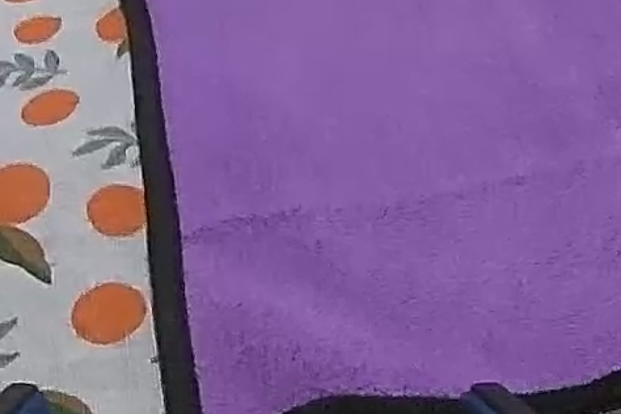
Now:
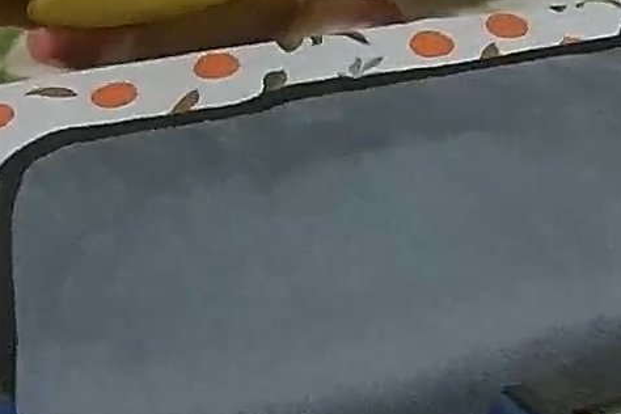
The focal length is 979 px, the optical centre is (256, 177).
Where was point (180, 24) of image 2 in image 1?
out of view
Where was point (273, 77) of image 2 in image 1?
out of view
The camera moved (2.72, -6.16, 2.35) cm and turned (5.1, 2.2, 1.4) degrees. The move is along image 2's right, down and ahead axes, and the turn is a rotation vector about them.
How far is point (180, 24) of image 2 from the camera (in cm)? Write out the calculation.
Match in image 1: out of view, so can't triangulate
Depth by eye ≈ 51.2 cm
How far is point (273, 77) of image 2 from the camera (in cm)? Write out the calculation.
Match in image 1: out of view, so can't triangulate
Depth by eye ≈ 44.6 cm
